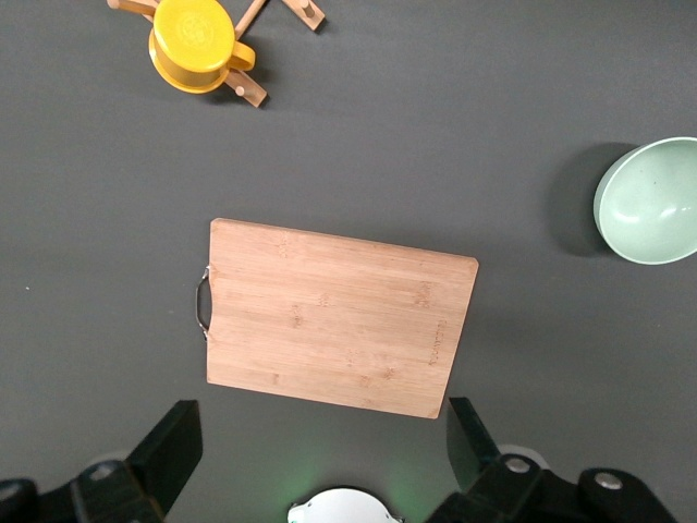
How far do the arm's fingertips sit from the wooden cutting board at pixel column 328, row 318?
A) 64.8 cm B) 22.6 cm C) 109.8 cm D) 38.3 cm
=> D)
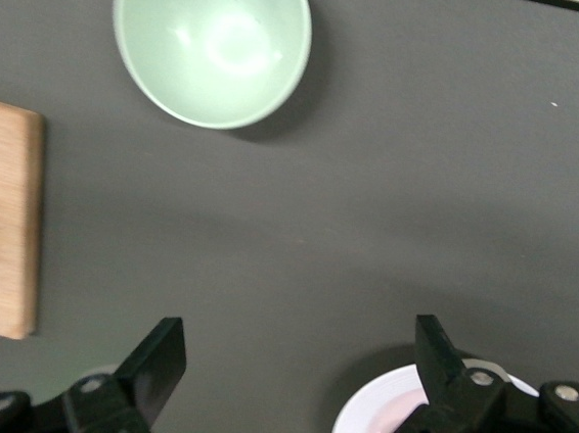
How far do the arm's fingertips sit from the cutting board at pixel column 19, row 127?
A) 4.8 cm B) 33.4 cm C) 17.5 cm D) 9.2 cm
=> B)
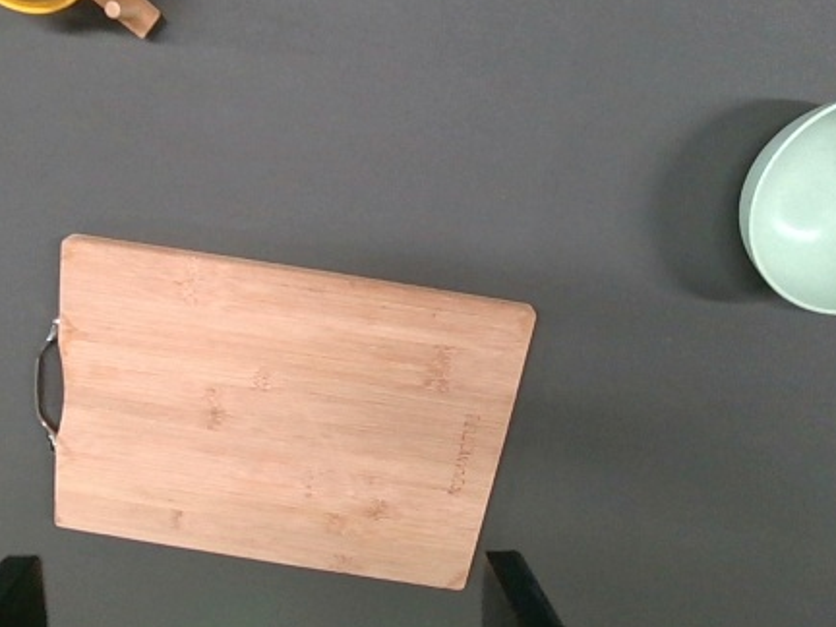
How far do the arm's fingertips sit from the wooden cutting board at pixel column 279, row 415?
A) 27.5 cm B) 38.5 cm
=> B)
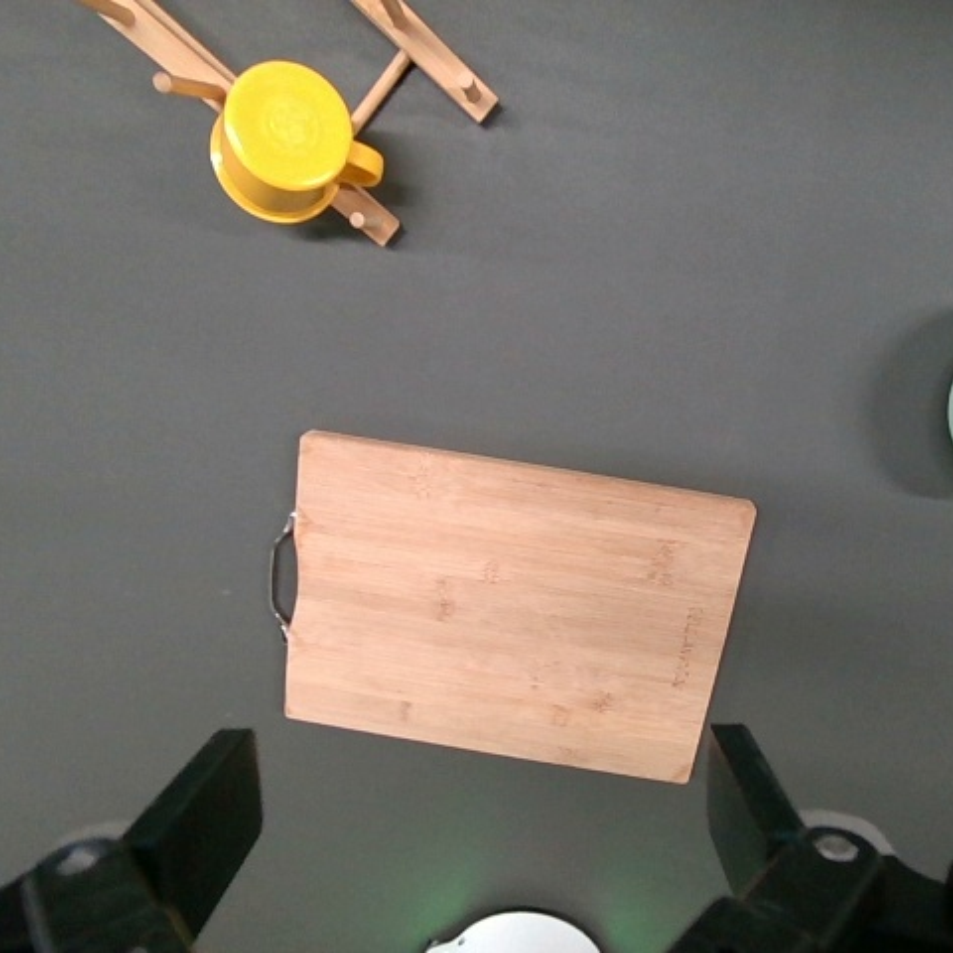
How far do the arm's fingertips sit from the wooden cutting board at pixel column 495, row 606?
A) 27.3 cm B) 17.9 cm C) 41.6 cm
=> C)
